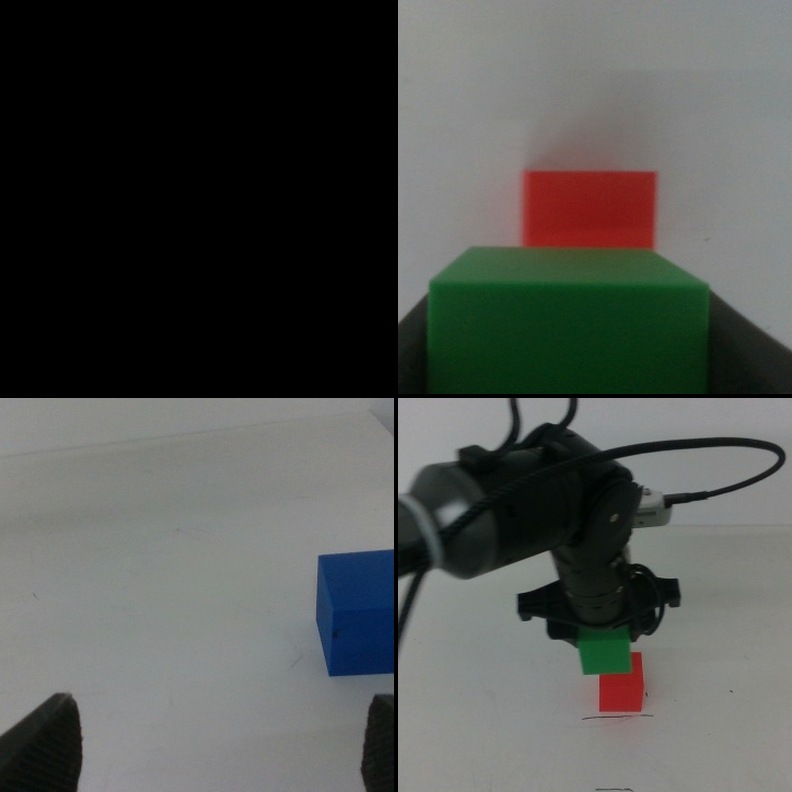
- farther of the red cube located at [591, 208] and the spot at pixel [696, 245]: The spot at pixel [696, 245].
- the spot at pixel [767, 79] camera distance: 25.1 centimetres.
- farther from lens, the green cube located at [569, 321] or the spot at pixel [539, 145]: The spot at pixel [539, 145].
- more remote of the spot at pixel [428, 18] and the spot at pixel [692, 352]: The spot at pixel [428, 18].
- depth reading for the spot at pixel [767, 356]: 8.5 centimetres.
